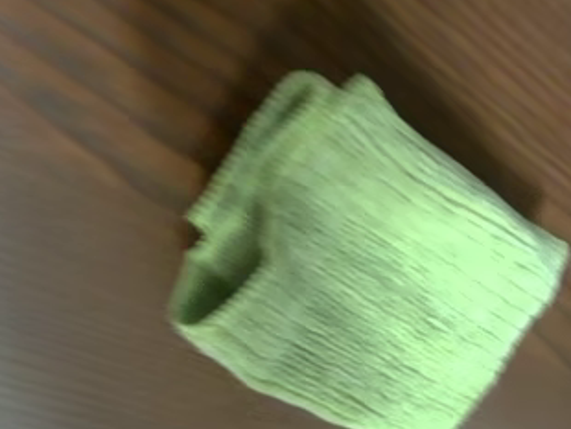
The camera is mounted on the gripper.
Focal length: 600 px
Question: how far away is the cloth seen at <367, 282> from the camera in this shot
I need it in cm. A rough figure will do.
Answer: 22

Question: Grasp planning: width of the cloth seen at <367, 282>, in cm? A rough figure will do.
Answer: 10

